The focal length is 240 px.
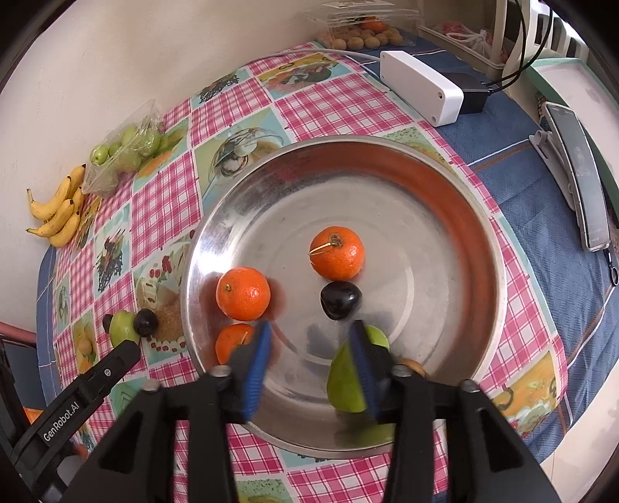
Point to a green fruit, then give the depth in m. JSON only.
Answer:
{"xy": [347, 381], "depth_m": 0.124}

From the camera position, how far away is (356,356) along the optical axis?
0.326ft

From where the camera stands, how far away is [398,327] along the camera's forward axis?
15.3cm

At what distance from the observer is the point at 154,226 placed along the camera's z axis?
0.789 ft

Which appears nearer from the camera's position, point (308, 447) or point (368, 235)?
point (308, 447)

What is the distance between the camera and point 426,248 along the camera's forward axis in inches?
6.28

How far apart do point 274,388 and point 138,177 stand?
353 mm

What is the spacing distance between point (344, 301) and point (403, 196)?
0.314 ft

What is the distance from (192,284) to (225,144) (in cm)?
17.6

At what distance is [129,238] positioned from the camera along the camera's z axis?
0.821 ft

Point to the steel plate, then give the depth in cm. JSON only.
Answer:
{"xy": [445, 218], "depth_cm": 15.2}

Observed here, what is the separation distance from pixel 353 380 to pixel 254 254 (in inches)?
4.89

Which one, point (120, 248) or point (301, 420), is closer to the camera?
point (301, 420)

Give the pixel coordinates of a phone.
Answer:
(577, 171)

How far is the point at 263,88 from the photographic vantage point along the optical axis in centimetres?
26.3

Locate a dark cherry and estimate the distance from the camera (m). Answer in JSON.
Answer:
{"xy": [340, 300], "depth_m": 0.144}

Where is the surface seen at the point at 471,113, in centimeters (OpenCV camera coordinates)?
(18.6, -17.5, 18.1)

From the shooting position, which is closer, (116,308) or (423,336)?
(423,336)

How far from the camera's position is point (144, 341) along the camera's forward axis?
20.3cm

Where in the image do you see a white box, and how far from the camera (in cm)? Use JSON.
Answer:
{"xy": [419, 88], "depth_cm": 17.1}

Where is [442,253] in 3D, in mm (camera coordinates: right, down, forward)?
(98, -9, 154)

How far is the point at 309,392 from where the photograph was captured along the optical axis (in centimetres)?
15.4
